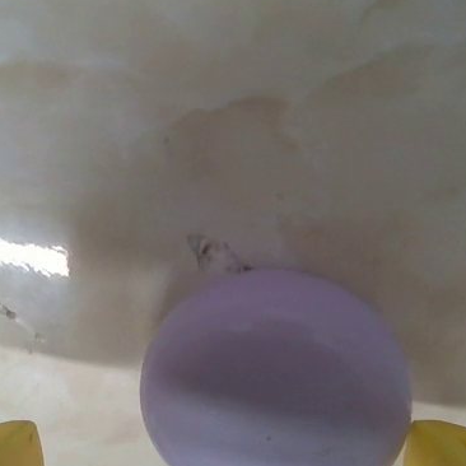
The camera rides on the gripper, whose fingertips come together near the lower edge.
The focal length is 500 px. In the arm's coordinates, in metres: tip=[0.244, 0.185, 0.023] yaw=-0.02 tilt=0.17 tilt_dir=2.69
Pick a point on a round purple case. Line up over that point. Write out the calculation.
Round purple case: pixel (275, 391)
Going straight down, the gripper lands at: (223, 445)
Offset right in the image ≈ 0.009 m
Offset up in the image ≈ 0.016 m
Image right, in the arm's axes = (cos(yaw), sin(yaw)) = (cos(-0.02), sin(-0.02)) = (1.000, -0.020)
Image up, in the arm's axes = (-sin(yaw), cos(yaw)) = (0.020, 1.000)
Move = offset right × image right + offset up × image up = 0.009 × (1.000, -0.020) + 0.016 × (0.020, 1.000) = (0.009, 0.016) m
Target = tip + move = (0.244, 0.185) + (0.009, 0.016) = (0.253, 0.201) m
Length of the move = √(0.009² + 0.016²) = 0.018 m
Lined up to begin with (within 0.02 m)? 0.018 < 0.02, so yes
